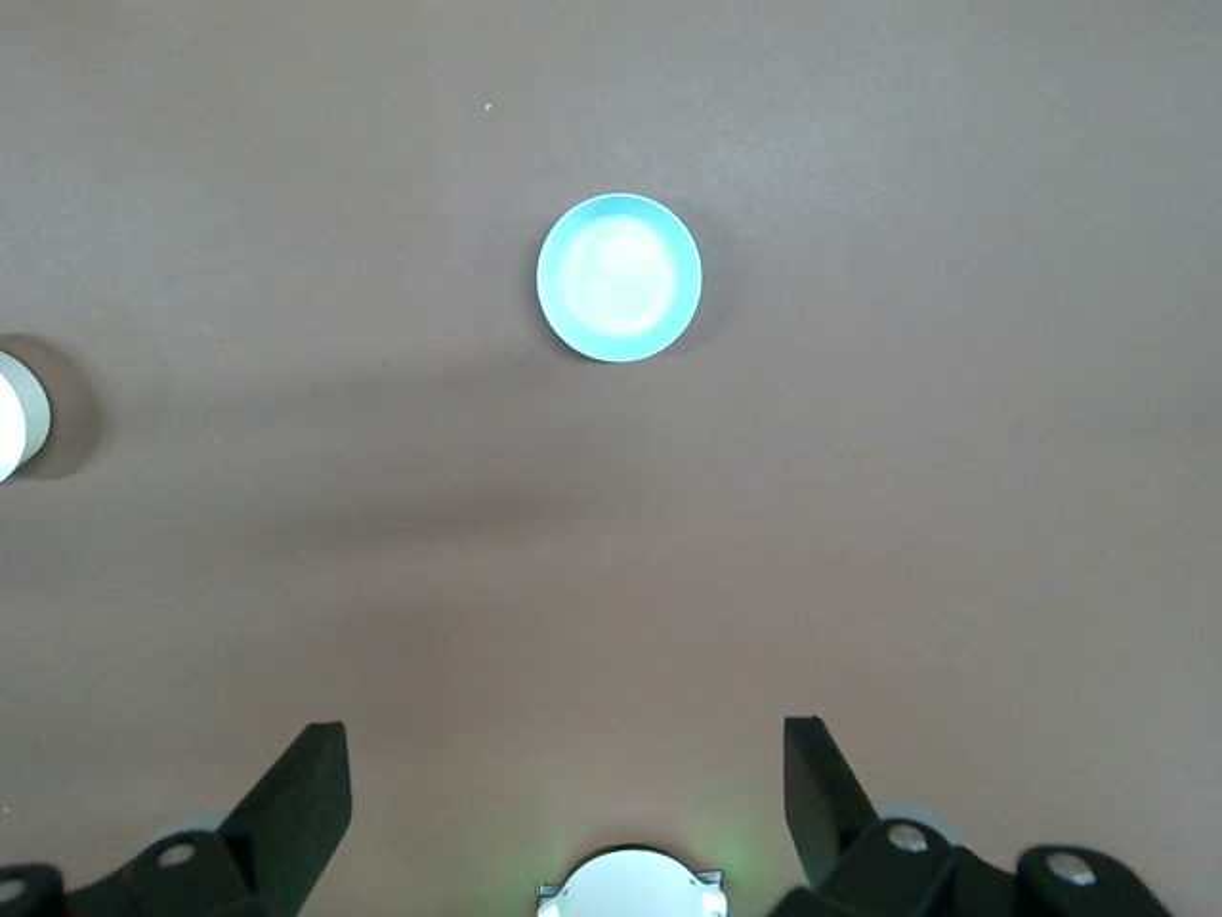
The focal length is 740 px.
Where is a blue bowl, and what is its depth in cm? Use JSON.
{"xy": [621, 279], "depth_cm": 57.7}
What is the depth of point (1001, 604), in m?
0.658
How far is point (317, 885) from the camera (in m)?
0.728
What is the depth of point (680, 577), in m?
0.646
